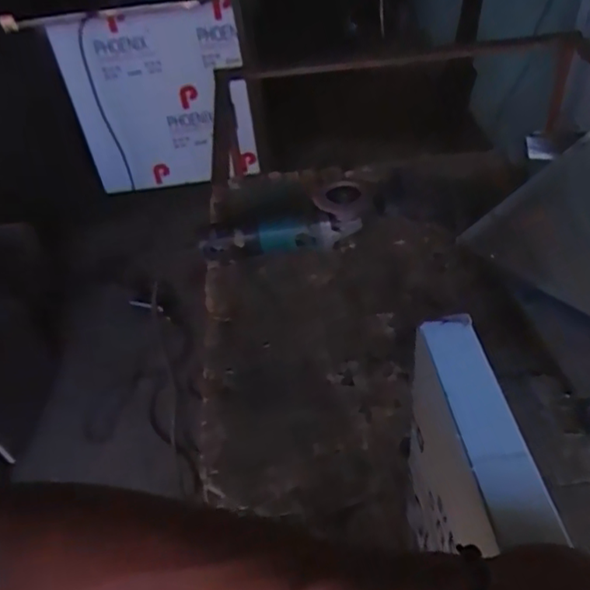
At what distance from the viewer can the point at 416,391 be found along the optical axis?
45.9cm

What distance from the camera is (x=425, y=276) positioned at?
3.128 feet

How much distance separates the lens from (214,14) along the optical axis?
1952 millimetres

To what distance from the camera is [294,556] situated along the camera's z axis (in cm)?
27.2

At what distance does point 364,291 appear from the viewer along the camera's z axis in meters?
0.93

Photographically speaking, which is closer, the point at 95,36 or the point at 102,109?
the point at 95,36

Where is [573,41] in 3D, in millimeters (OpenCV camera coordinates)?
(713, -649, 1542)

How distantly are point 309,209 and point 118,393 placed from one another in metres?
1.16

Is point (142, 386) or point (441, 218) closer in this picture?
point (441, 218)

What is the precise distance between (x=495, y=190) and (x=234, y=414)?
2.013 feet

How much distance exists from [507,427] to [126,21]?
213.7cm

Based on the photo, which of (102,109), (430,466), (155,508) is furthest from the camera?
(102,109)

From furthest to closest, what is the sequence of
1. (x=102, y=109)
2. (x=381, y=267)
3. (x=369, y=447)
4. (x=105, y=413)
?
1. (x=102, y=109)
2. (x=105, y=413)
3. (x=381, y=267)
4. (x=369, y=447)

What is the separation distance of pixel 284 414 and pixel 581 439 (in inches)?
14.03

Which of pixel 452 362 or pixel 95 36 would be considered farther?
pixel 95 36

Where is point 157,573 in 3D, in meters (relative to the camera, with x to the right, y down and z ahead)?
(-0.063, 0.128, 0.274)

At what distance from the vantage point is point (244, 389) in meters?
0.79

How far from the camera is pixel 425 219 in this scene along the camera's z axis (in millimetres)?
1039

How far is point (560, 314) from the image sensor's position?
77.8 centimetres

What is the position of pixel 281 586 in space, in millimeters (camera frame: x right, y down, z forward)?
(-6, 128, 260)

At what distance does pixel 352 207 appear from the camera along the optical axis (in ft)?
3.02

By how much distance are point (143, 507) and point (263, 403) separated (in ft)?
1.54

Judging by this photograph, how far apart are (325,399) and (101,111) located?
6.703 feet
